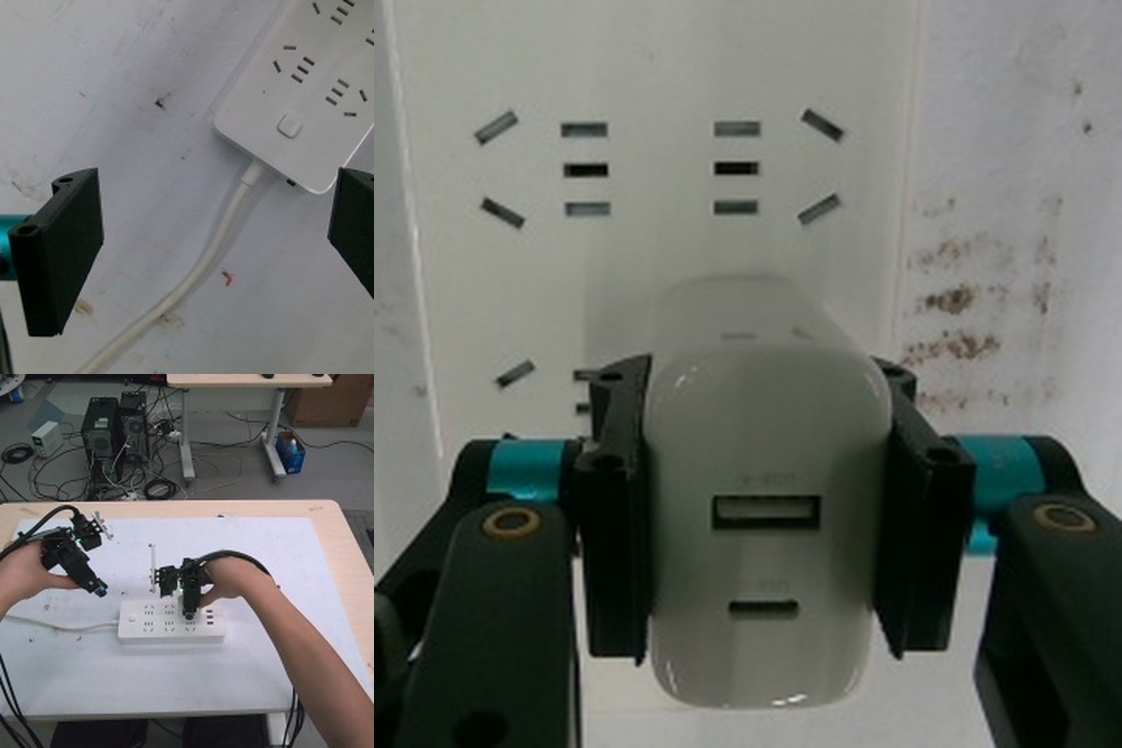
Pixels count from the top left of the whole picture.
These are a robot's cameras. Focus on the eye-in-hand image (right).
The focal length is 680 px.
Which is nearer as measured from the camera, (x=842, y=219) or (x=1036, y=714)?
(x=1036, y=714)

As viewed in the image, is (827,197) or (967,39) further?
(967,39)

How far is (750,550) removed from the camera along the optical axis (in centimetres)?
8.6

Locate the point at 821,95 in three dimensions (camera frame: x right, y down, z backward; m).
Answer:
(0.011, -0.045, -0.110)

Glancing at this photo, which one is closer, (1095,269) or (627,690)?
(627,690)

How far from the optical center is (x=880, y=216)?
117mm

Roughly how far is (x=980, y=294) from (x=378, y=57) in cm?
13.3

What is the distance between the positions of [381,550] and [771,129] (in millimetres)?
129

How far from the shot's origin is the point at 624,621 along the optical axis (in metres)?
0.08

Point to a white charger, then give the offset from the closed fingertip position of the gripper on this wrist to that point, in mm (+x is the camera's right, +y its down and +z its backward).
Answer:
(765,531), offset (5, 13, 28)

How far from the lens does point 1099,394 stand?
16.6 cm

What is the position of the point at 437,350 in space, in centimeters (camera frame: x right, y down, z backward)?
(-5.4, -0.4, -11.3)

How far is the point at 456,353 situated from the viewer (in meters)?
0.11

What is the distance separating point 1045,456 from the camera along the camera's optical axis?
8.7 centimetres

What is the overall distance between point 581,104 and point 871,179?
0.05 m

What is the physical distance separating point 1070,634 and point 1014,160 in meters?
0.11

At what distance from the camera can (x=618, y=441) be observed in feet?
0.26

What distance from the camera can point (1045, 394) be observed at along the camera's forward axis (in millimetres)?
164
